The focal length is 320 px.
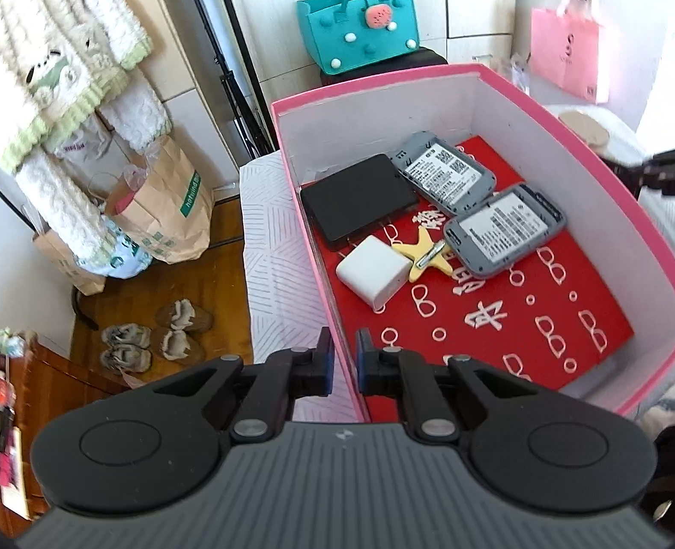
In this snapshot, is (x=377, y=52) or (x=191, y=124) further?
(x=191, y=124)

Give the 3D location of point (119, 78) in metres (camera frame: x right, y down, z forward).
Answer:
(-0.564, -0.491, 0.556)

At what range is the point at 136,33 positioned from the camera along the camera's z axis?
20.65 inches

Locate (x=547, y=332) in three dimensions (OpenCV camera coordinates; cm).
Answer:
(14.5, 4.2, 18.4)

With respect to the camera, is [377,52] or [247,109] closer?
[377,52]

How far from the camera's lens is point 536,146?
0.214 m

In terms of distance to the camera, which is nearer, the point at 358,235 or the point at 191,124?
the point at 358,235

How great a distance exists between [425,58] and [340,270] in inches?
32.38

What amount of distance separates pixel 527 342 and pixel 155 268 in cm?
135.2

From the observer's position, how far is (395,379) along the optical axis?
10.2 centimetres

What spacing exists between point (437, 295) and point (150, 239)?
0.878m

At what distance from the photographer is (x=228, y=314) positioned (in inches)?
40.32

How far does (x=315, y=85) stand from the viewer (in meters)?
0.889

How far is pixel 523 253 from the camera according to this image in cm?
20.8

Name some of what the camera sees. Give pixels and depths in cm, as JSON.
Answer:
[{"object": "black flat case", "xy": [360, 199], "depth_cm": 26.3}, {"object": "red printed sheet", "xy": [532, 322], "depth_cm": 19.3}, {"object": "white charger block", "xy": [375, 272], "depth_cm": 22.7}, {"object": "yellow starfish clip", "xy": [425, 253], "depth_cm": 23.6}, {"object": "pink box", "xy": [546, 253], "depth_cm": 21.2}]

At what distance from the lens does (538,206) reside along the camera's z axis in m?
0.216

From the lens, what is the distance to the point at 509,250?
21.1cm

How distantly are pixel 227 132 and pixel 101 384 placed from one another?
995 mm
